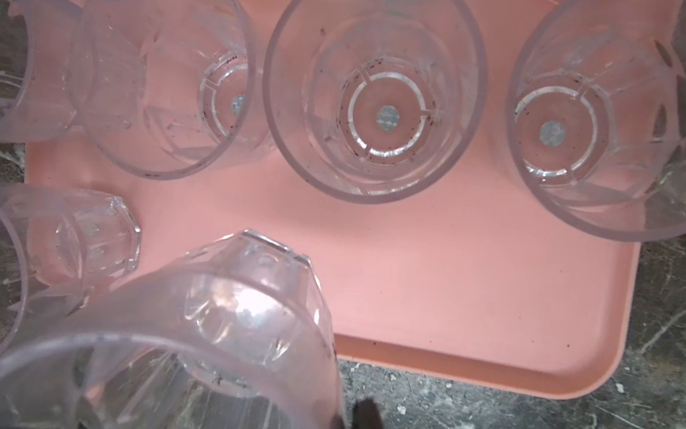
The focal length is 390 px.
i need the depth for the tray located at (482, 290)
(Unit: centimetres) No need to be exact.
It's roughly 23cm from the lens.
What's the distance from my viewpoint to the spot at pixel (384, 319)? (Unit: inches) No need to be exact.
10in from the camera.
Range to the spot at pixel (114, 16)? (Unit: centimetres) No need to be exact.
It's roughly 17cm from the lens.
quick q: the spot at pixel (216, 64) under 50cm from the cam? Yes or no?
Yes.
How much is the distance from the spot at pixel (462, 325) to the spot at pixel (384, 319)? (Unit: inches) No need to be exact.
Straight line: 2in.
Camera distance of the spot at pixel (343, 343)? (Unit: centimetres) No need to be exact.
Approximately 25cm.
